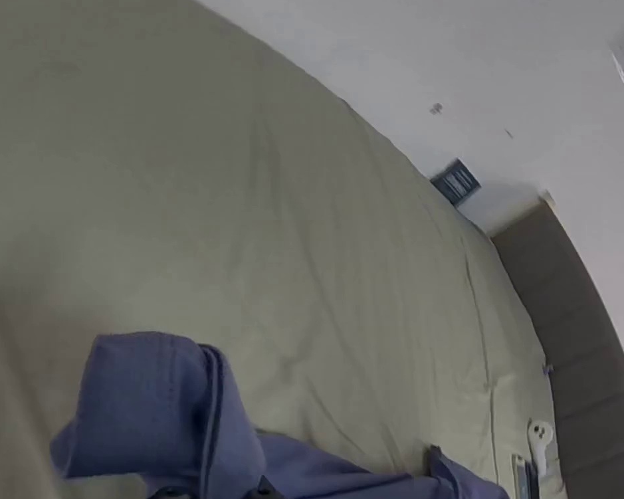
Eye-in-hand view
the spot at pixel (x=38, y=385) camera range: 0.17 m.
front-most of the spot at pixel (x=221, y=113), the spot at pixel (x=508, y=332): The spot at pixel (x=221, y=113).
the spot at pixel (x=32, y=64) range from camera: 0.31 m.
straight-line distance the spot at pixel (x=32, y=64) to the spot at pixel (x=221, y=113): 0.26 m.
